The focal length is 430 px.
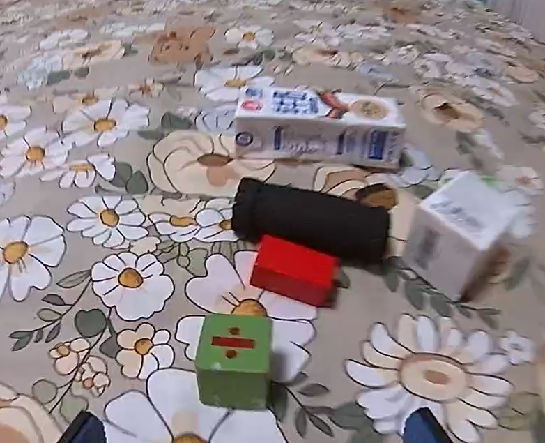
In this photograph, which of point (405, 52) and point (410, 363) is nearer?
point (410, 363)

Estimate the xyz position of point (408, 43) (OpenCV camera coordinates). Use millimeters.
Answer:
(195, -267, 567)

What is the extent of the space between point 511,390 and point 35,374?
230 mm

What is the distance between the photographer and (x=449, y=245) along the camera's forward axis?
0.686 feet

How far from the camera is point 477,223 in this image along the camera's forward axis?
0.207 m

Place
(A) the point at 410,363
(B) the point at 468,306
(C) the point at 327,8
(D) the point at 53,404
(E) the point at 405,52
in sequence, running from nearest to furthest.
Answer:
(D) the point at 53,404
(A) the point at 410,363
(B) the point at 468,306
(E) the point at 405,52
(C) the point at 327,8

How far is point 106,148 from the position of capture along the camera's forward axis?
11.99 inches

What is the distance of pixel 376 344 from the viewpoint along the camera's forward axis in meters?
0.197

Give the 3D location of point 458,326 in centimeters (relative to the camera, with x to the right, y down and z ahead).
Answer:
(9.8, 5.1, 20.4)

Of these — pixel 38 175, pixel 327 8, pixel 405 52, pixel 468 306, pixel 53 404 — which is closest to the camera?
pixel 53 404

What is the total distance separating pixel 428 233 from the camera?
0.711 feet

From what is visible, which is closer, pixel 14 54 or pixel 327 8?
pixel 14 54

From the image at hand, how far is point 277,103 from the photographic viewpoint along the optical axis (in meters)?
0.301

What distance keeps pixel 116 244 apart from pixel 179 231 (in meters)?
0.037

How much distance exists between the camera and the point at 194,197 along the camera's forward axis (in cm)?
26.6

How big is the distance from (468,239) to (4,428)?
0.238 m

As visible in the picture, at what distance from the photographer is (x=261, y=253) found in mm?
213

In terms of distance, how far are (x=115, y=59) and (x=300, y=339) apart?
41.4 centimetres

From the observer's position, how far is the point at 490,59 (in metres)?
0.582

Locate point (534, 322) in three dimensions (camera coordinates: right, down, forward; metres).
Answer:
(0.149, 0.050, 0.205)

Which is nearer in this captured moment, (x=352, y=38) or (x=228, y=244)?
(x=228, y=244)

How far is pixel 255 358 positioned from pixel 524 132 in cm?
39.2

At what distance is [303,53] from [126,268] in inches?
14.29
